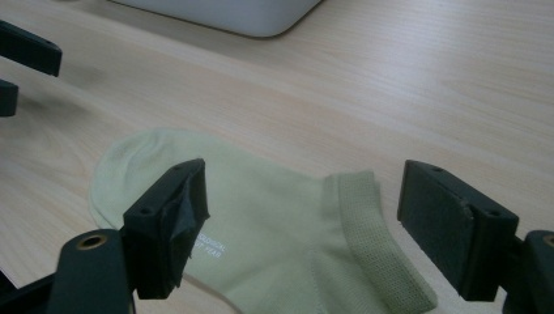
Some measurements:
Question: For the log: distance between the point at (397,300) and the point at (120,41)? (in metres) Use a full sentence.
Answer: Taking depth into account, the point at (397,300) and the point at (120,41) are 0.339 metres apart.

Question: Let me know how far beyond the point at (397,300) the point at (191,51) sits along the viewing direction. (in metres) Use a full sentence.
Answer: The front-to-back separation from the point at (397,300) back to the point at (191,51) is 0.160 metres.

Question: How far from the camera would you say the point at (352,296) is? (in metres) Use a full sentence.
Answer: Measured from the camera, the point at (352,296) is 0.120 metres away.

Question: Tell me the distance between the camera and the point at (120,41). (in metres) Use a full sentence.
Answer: The distance between the lens and the point at (120,41) is 0.302 metres.

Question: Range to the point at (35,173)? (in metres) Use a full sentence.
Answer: The estimated depth of the point at (35,173) from the camera is 0.199 metres.

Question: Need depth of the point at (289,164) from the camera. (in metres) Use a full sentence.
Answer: The range from the camera to the point at (289,164) is 0.179 metres.

